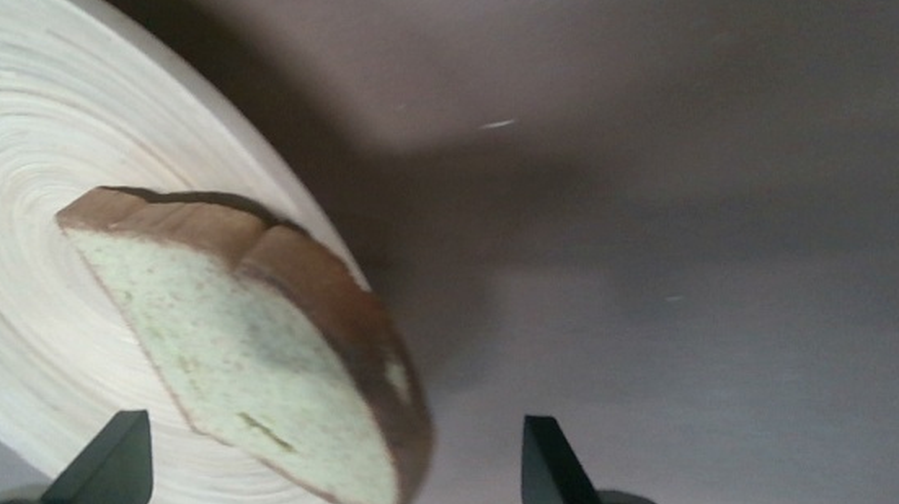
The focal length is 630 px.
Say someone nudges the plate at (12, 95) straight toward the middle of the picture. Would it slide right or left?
right
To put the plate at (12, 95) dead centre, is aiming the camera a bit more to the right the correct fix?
no
